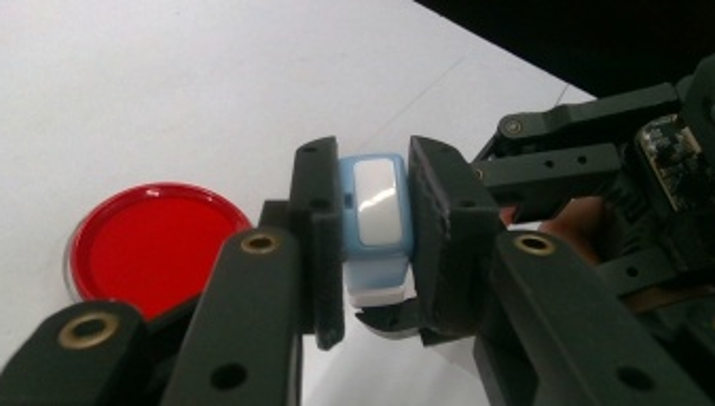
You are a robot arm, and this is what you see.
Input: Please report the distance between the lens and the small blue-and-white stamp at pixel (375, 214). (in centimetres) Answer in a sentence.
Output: The small blue-and-white stamp at pixel (375, 214) has a depth from the camera of 10.2 centimetres.
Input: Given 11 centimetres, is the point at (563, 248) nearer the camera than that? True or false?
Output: True
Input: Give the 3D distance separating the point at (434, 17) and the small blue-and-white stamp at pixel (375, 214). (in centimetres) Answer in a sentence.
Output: The 3D distance between the point at (434, 17) and the small blue-and-white stamp at pixel (375, 214) comes to 42.3 centimetres.
